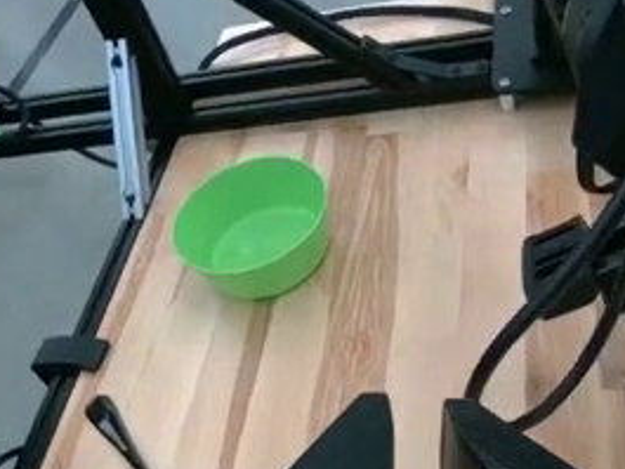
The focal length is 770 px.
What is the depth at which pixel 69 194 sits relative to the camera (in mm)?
2260

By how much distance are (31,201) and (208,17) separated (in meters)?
0.92

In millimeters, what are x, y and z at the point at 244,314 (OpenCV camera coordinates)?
(-49, 59, 557)

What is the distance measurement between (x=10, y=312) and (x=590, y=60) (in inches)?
76.54

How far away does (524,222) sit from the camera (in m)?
0.54

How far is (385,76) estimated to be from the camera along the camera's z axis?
65.7 cm

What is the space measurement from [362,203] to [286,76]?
0.19 meters

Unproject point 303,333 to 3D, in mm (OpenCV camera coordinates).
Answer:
(-6, 70, 530)

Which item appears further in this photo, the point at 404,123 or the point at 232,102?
the point at 232,102

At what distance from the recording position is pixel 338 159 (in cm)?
65.2

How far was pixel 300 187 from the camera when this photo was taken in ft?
1.94

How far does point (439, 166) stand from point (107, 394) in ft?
1.00

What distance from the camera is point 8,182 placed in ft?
7.84

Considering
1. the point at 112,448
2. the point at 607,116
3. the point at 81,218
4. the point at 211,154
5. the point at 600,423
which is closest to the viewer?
the point at 607,116

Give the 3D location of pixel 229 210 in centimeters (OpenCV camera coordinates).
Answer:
(-6.4, -1.8, 61.1)

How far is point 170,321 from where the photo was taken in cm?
57.5

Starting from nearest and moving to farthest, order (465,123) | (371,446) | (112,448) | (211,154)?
(371,446) < (112,448) < (465,123) < (211,154)

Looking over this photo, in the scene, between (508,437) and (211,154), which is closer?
(508,437)

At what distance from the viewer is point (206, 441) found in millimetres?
489

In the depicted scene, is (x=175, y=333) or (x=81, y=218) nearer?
(x=175, y=333)

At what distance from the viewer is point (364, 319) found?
0.52 metres

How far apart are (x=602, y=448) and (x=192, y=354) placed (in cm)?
28.5

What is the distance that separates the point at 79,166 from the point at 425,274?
6.499 feet
